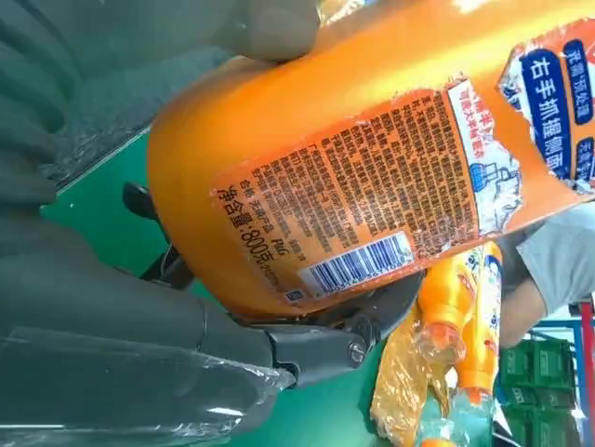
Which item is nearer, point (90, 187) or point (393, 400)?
point (90, 187)

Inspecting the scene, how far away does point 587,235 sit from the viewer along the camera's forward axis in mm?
699

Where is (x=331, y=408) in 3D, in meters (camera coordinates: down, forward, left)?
(0.173, 0.373, -0.032)

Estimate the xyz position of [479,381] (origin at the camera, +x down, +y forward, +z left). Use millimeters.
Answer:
(228, 557, -263)

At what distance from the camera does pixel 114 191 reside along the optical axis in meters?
0.247

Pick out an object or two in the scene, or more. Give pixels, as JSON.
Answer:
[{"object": "label", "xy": [381, 176]}]

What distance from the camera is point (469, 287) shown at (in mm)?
520

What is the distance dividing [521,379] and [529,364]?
12.0 centimetres

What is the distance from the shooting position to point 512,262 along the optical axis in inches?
29.58

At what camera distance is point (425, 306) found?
50.7 centimetres

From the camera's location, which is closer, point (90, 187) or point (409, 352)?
point (90, 187)

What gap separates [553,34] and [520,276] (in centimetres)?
78.0

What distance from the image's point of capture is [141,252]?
9.96 inches

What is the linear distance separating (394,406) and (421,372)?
0.080 meters

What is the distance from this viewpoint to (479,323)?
586 mm

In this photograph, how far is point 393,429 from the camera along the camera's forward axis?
43.8cm

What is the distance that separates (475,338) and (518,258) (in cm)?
25.6
